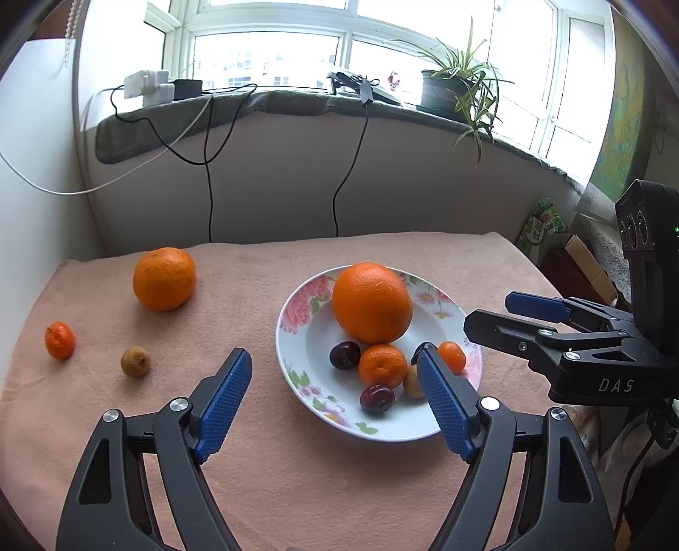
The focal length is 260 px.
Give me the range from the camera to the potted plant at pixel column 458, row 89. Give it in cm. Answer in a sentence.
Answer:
I'd say 38 centimetres.
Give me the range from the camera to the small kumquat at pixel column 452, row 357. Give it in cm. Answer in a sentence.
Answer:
I'd say 19 centimetres.
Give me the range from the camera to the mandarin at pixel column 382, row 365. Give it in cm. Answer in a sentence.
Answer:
I'd say 18 centimetres.
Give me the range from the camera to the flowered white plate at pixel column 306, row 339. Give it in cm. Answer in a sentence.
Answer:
I'd say 21 centimetres.
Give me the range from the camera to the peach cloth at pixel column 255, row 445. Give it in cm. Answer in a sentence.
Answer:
I'd say 15 centimetres.
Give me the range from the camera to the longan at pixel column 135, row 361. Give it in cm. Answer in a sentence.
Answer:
I'd say 16 centimetres.
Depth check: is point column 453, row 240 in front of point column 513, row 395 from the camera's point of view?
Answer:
No
